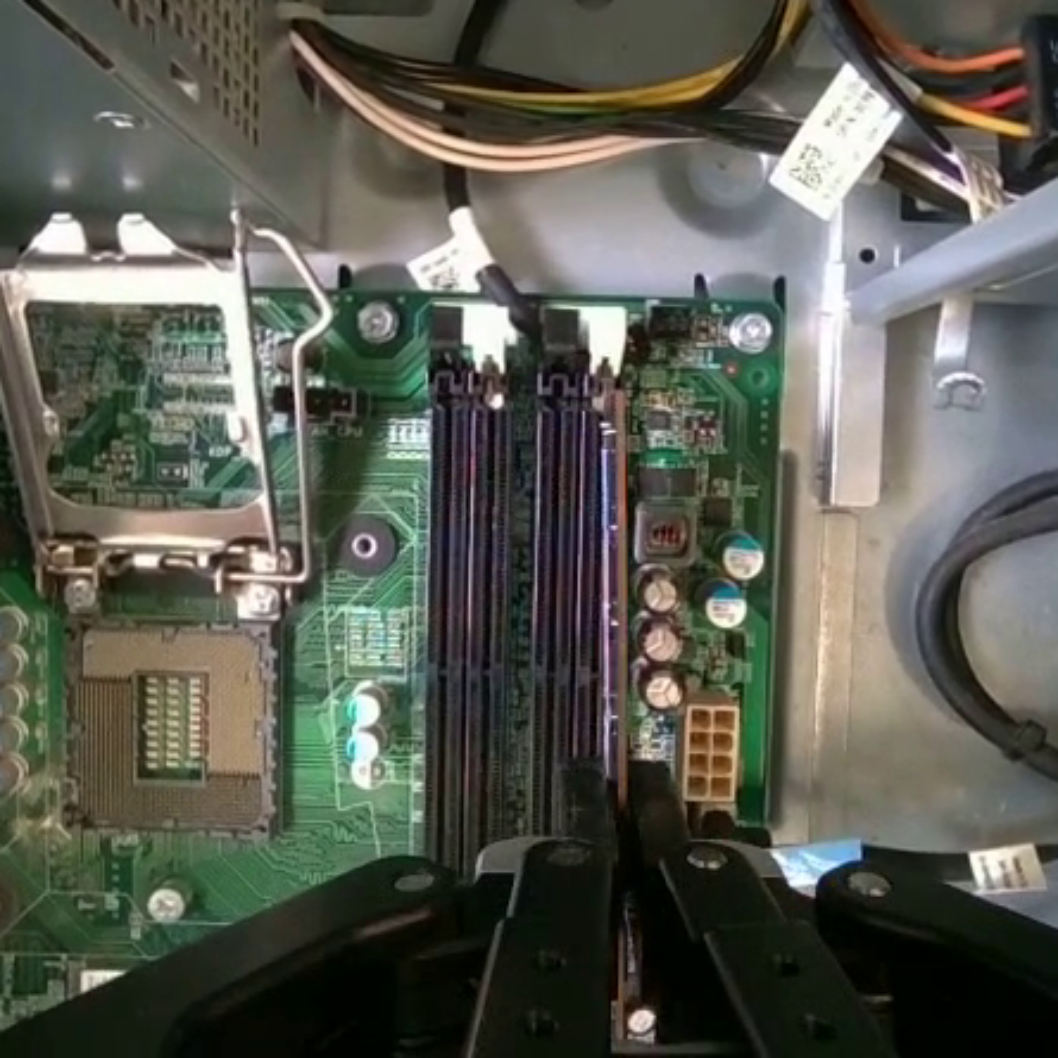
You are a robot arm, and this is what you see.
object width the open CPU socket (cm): 4.0
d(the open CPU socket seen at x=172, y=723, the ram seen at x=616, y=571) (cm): 9.3
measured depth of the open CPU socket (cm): 18.5
